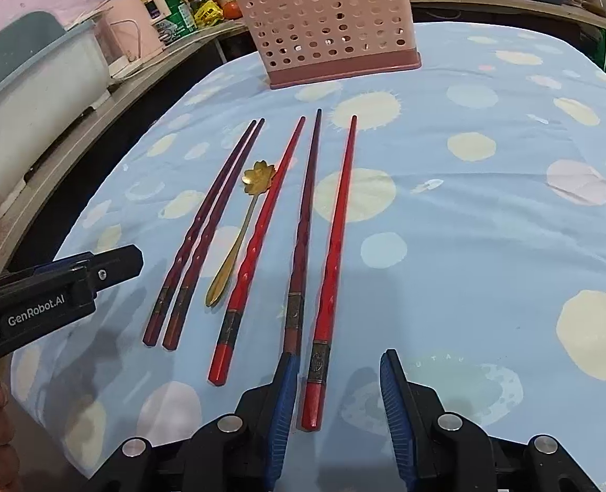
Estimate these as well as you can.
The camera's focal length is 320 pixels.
Figure out whether the gold flower-bowl spoon seen at (241, 238) or the pink perforated utensil holder seen at (330, 22) is nearer the camera.
The gold flower-bowl spoon
How far does the camera sit from the spot at (321, 210)? I need it in cm.
Around 20.1 centimeters
is the spot at (598, 191) more distant from the lens than the spot at (427, 464)
Yes
Does the spot at (236, 287) appear deeper in the image than the spot at (82, 246)?
No
How far are the pink perforated utensil holder seen at (330, 22) and the gold flower-bowl spoon seen at (241, 238) from each other? I need it in cm.
Around 25.8 centimeters
Depth of the spot at (137, 241) from the viewer? I need it in cm.
Around 25.4 centimeters
